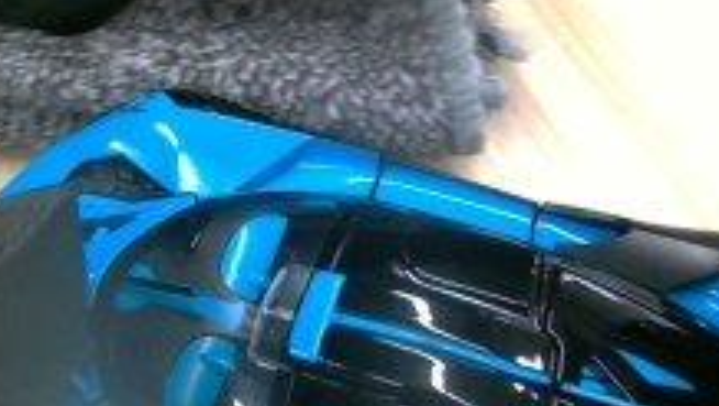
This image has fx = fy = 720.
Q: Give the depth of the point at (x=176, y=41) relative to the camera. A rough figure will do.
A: It's 0.12 m away.
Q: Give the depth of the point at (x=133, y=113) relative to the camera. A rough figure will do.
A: It's 0.11 m away.
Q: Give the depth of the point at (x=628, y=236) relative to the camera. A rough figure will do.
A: It's 0.10 m away.
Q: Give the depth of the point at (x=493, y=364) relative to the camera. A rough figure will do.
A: It's 0.08 m away.
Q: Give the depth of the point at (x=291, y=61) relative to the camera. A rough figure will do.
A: It's 0.11 m away.
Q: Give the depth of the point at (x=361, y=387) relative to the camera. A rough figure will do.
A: It's 0.08 m away.
